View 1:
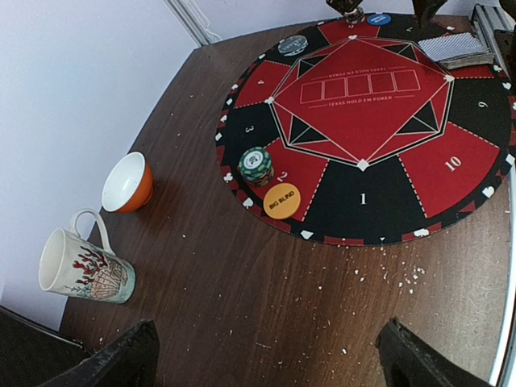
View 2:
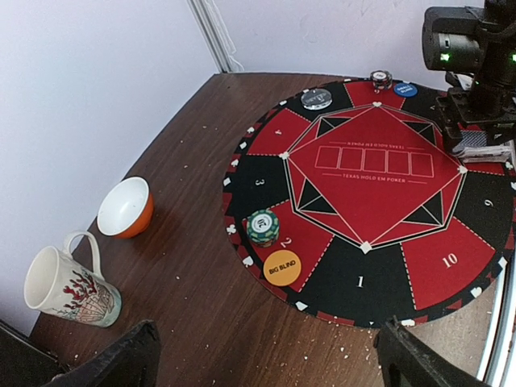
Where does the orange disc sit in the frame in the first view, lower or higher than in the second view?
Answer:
Higher
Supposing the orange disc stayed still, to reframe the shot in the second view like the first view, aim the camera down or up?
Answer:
Down
